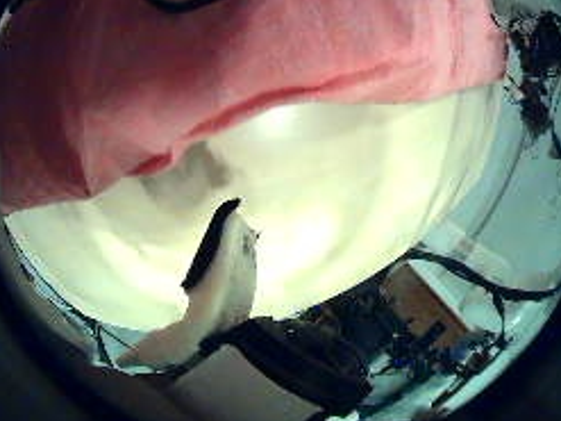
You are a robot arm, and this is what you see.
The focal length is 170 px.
**I want to know how far the spot at pixel (x=257, y=153) is from the camera.
[a] 4.3 cm
[b] 7.7 cm**
b

**What is the true 3D distance from the spot at pixel (x=316, y=105) to the spot at pixel (x=294, y=210)?
[a] 10.5 cm
[b] 6.5 cm**
b

**Tell me how far into the scene the spot at pixel (x=325, y=271) sits, measured from the camera.
[a] 20.2 cm
[b] 9.4 cm**
a

